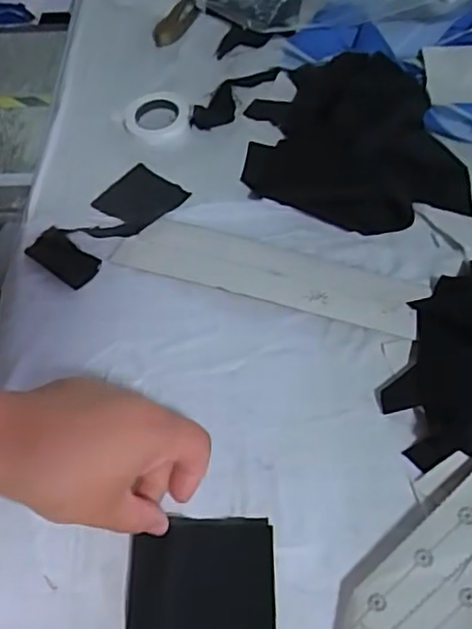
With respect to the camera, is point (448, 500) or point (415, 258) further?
point (415, 258)

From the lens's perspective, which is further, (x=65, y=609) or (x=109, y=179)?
(x=109, y=179)

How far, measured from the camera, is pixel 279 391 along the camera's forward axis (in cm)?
42.4

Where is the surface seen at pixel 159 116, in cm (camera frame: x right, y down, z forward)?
(-6.9, -17.8, 56.3)

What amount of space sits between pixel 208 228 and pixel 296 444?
0.606 feet

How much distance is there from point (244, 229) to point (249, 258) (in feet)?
0.09

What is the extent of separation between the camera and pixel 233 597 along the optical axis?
14.41 inches

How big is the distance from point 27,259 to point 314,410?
24.7 centimetres

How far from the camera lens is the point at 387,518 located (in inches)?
14.87

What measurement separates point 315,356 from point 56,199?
0.25 m

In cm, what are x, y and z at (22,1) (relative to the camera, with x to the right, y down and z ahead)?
(-26.7, -39.1, 77.1)

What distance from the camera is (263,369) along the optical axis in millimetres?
433

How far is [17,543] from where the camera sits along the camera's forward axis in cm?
37.8

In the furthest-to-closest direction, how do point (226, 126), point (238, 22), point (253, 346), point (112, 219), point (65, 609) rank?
point (238, 22)
point (226, 126)
point (112, 219)
point (253, 346)
point (65, 609)

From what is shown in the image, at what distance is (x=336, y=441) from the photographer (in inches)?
16.01

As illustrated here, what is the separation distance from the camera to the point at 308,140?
53.2 centimetres

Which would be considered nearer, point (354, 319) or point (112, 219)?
point (354, 319)

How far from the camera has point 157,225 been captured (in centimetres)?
49.8

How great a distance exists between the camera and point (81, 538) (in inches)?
14.91

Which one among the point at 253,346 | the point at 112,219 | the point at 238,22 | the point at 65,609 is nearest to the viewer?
the point at 65,609

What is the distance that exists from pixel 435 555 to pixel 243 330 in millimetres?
185

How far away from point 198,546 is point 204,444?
65 mm

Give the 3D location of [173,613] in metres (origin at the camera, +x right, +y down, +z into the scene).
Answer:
(-0.035, 0.167, 0.360)
